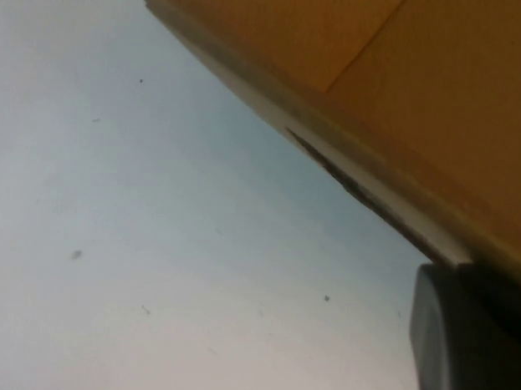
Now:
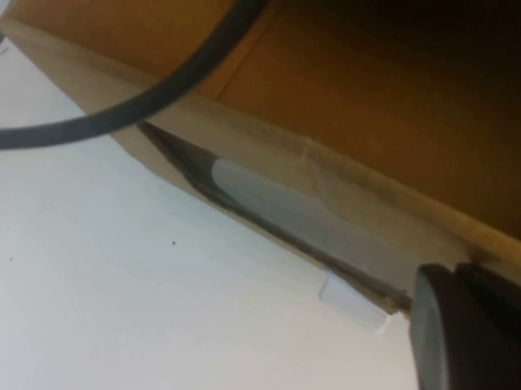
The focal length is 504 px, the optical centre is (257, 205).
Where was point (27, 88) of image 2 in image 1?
out of view
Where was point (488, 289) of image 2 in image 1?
on the gripper
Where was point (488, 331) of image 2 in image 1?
on the gripper
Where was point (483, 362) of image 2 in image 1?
on the gripper
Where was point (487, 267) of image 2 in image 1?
on the gripper
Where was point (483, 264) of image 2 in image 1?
on the gripper
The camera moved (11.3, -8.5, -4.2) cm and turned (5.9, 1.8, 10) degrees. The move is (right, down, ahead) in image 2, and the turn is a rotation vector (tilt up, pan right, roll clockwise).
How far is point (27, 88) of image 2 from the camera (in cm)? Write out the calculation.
In image 1: out of view, so can't triangulate
Depth ≈ 60.8 cm
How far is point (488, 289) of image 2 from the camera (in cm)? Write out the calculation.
In image 1: it moves with the camera, so can't triangulate
Depth ≈ 9.8 cm
